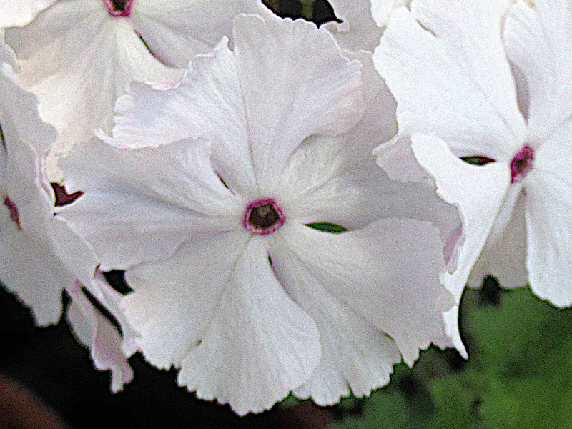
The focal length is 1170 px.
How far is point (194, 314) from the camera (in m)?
0.11
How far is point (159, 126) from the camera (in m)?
0.10
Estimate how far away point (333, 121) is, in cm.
10.5
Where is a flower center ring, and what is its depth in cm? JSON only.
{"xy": [263, 217], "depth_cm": 11.4}
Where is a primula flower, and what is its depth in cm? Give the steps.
Pixel: (265, 224)
Endpoints: (176, 86), (368, 392)
Size in pixels = sqrt((368 - 176)^2 + (392 - 86)^2) = 361 px
True size ≈ 3.4 cm
Depth = focal length * true size / size in pixels = 1170 * 3.4 / 361 = 11.0 cm
